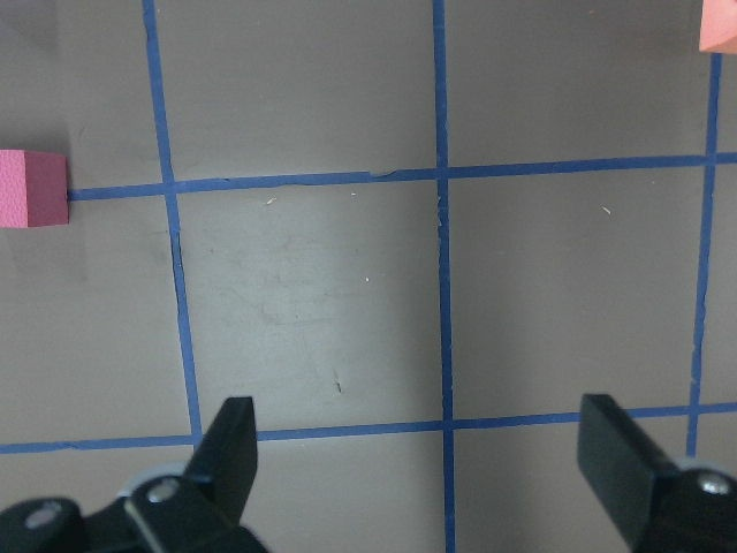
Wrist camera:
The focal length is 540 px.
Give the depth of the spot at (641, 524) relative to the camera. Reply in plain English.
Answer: The depth at the spot at (641, 524) is 0.079 meters.
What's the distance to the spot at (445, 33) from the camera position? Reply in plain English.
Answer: The spot at (445, 33) appears at a camera distance of 0.455 meters.
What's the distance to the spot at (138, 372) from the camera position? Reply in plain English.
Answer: Seen from the camera, the spot at (138, 372) lies at a depth of 0.503 meters.
